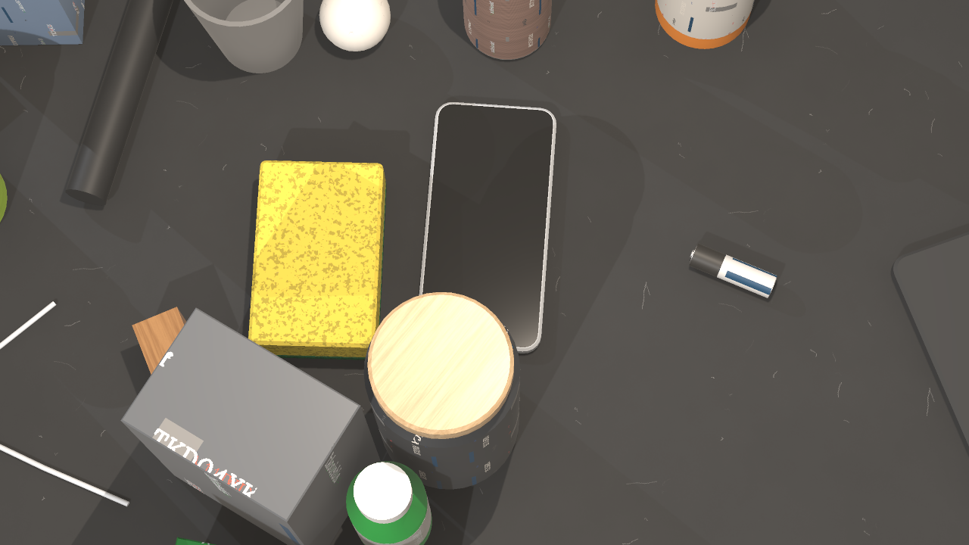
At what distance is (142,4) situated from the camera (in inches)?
44.85

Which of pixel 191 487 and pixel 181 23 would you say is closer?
pixel 191 487

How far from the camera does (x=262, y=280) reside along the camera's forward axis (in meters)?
1.082

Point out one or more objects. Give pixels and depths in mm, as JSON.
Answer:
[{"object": "ball", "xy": [355, 23], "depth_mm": 1120}, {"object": "box", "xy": [253, 432], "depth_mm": 932}]

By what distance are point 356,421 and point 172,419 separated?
91 millimetres

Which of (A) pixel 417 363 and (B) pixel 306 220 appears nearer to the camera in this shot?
(A) pixel 417 363

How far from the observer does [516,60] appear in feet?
3.784

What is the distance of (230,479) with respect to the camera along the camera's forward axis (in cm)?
92.6

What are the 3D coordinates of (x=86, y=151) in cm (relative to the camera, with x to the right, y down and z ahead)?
(-23.4, -7.1, 111.5)

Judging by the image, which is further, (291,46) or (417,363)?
(291,46)

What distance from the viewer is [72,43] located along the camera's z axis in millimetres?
1158

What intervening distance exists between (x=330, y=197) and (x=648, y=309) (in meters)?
0.197

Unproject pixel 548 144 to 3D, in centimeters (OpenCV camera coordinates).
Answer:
(3.8, -7.6, 112.9)

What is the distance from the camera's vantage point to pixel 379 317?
43.48 inches

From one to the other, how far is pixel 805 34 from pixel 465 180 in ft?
0.750

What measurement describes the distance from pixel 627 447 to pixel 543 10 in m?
0.259

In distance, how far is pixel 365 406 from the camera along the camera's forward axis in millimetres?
1095

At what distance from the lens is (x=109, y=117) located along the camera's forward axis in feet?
3.672
